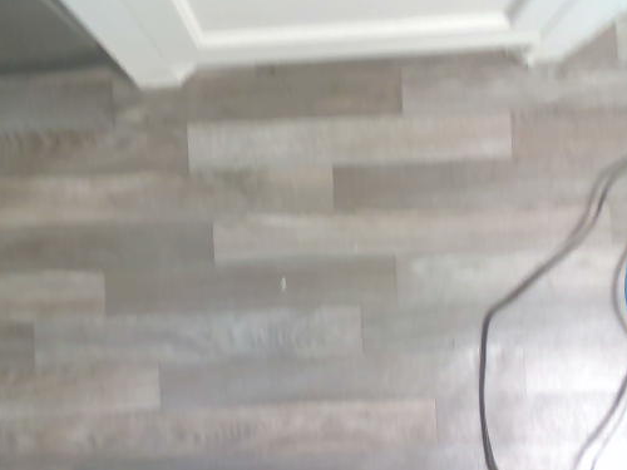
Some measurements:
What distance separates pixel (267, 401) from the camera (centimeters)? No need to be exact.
103 cm

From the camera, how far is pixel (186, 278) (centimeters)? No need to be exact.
104 cm

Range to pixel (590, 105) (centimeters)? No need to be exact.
105 cm

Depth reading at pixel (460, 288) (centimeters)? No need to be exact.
104 cm

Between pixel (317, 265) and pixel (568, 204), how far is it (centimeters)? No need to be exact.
35 cm

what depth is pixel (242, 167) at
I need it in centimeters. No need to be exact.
105 cm

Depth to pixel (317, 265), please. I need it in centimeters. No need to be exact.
104 cm

